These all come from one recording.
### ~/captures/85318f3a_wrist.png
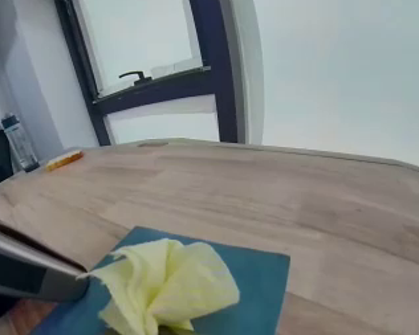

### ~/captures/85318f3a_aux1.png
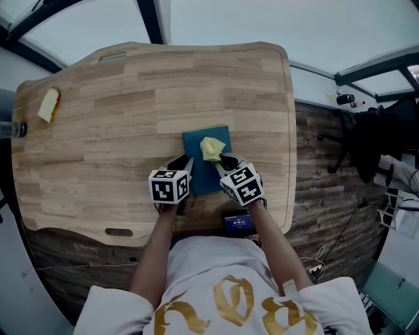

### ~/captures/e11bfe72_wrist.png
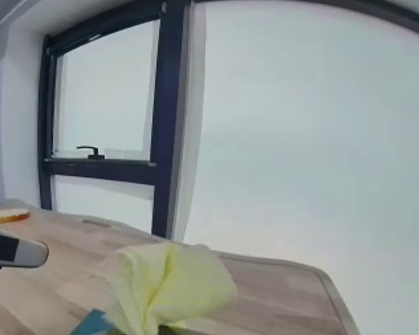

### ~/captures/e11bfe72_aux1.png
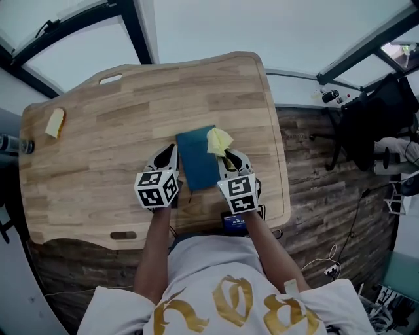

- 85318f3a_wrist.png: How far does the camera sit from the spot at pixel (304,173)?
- Roughly 12.0 in.
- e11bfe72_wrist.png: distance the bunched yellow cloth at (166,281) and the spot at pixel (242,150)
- approx 32.1 in
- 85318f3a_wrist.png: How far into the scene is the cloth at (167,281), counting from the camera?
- It's 3.7 in away.
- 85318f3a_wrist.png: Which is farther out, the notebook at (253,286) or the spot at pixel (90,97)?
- The spot at pixel (90,97), it's more distant.
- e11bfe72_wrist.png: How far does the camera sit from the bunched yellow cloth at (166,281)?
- It's 3.7 in away.
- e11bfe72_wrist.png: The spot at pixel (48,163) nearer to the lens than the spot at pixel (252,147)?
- no
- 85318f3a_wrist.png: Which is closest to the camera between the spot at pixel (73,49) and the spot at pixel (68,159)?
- The spot at pixel (68,159) is nearer the lens.
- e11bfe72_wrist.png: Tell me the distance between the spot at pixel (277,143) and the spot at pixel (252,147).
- The distance is about 4.0 in.
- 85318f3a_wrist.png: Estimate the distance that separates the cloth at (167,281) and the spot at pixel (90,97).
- It's about 54.9 in.
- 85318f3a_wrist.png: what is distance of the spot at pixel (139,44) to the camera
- Looks like 37.4 in.
